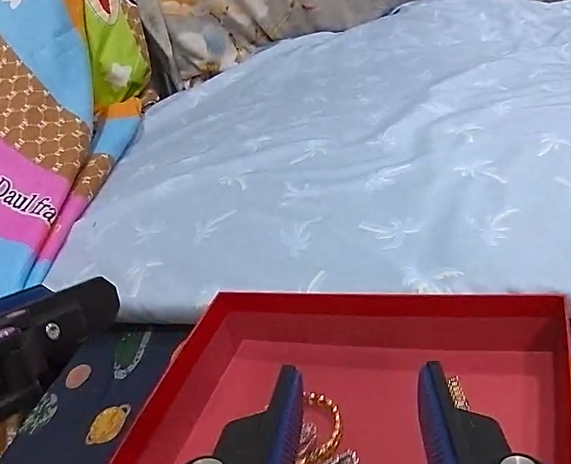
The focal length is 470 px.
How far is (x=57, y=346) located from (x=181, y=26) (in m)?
1.093

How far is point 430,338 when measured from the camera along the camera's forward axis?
293 mm

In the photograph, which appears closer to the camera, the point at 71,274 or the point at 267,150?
the point at 71,274

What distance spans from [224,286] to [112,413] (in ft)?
0.465

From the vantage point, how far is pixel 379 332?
30.6cm

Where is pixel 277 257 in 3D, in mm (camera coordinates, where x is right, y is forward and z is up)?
(-6, 391, -21)

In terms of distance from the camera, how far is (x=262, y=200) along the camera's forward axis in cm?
47.8

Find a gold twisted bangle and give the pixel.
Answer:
(323, 425)

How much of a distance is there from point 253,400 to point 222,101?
645 mm

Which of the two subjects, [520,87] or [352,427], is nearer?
[352,427]

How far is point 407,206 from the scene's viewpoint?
0.394 metres

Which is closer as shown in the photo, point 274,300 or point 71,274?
point 274,300

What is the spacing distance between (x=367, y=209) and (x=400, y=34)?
0.628m

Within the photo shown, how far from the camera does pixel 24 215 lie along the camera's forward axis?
1.814 feet

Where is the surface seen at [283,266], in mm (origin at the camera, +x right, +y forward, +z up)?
(-2, 378, -28)

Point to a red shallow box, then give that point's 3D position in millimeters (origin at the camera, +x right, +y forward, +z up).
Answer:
[388,305], at (64, 293, -46)

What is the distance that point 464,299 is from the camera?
26.8 centimetres

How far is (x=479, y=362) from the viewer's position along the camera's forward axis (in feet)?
0.908

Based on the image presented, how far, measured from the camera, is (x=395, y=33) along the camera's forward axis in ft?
2.925
